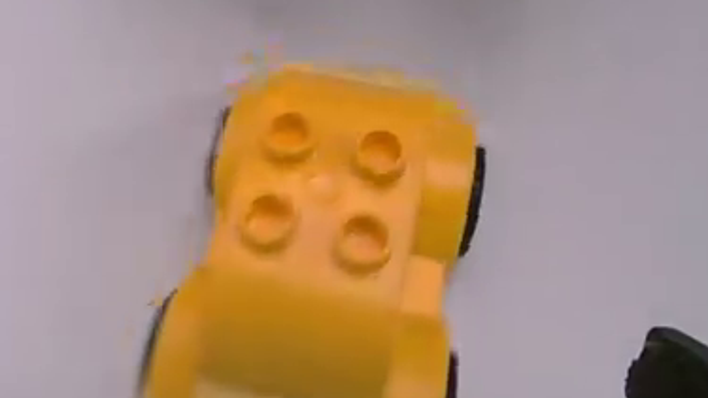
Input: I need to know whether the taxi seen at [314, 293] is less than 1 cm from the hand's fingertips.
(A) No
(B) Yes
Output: (A)
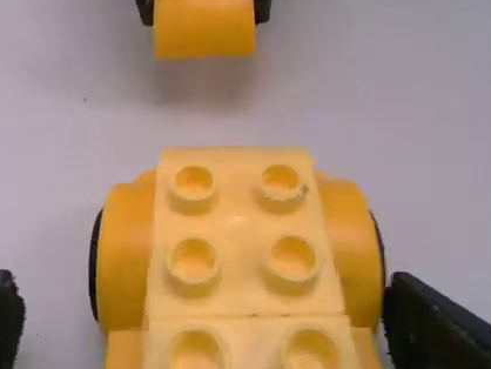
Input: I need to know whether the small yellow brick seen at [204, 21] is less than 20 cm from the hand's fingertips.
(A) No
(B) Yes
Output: (B)
